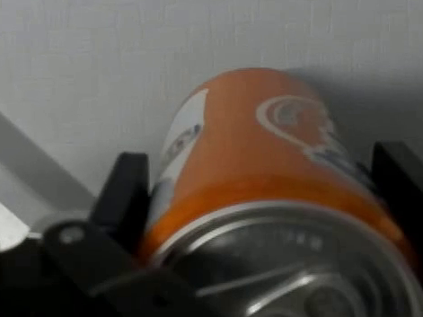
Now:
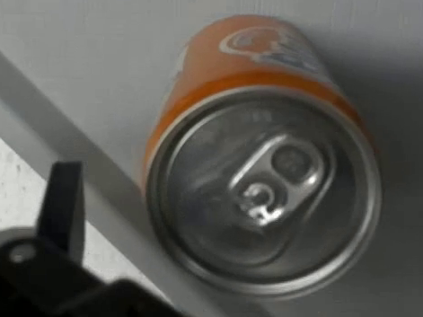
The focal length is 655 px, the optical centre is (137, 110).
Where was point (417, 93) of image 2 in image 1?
[406, 97]
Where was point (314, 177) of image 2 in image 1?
moved
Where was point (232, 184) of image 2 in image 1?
moved
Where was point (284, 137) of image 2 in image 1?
moved
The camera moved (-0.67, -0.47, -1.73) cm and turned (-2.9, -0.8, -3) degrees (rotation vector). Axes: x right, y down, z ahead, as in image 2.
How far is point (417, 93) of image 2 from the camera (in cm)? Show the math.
In image 1: (406, 97)
Lens distortion: small
With the camera's turn undone = (406, 97) rotated by (2.9, 0.8, 3) degrees = (418, 78)
Parallax in y = 78 − 93 = -15 px
Pixels from centre = 78 − 110 = -32 px
Depth = (focal length × move down − pixels from centre × move ahead) / parallax = (655 × (-0.47) − (-32) × (-1.73)) / (-15) = (-307.85 − 55.36) / (-15) = -363.21 / (-15) = 24.2 cm
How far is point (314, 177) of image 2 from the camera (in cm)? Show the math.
In image 1: it moved, so can't triangulate
Estimated depth ≈ 14.5 cm
